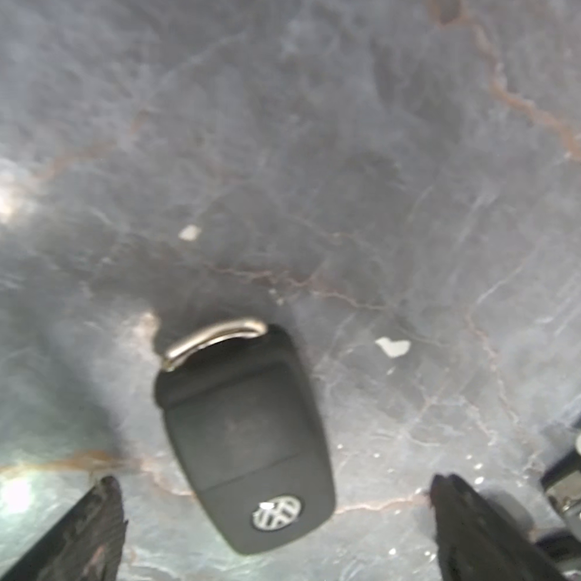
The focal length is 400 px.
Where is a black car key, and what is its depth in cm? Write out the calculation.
Location: (243, 427)
Endpoints: (179, 462), (315, 407)
Span in pixels = √((315 - 179)² + (462 - 407)²) = 147 px
Real span ≈ 3.1 cm
Distance from the camera = focal length × real span / span in pixels = 400 × 3.1 / 147 = 8.4 cm
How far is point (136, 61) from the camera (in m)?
0.064
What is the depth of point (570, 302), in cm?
12.3
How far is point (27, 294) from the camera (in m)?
0.075
